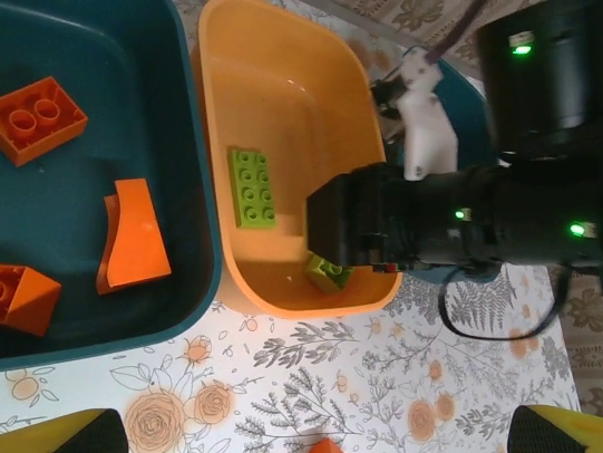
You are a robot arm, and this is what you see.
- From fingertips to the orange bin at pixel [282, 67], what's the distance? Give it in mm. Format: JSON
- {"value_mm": 375}
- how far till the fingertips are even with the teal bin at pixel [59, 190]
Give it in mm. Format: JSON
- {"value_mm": 198}
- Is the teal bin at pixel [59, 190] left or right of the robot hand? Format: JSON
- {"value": "left"}
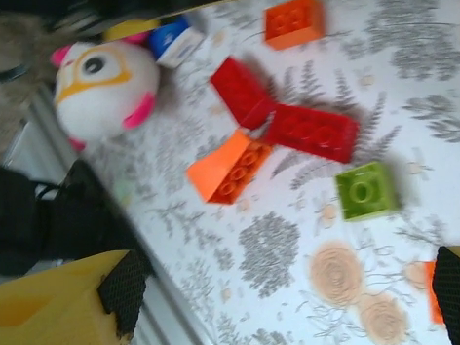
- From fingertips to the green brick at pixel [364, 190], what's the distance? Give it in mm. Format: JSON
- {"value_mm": 159}
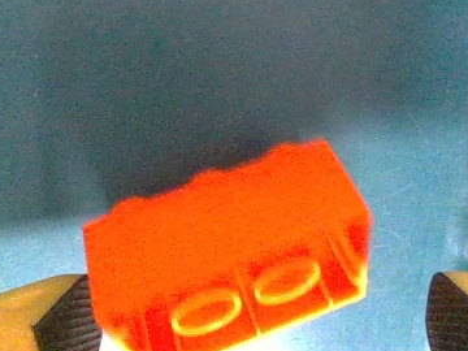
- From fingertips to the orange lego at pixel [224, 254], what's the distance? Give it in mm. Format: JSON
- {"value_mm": 15}
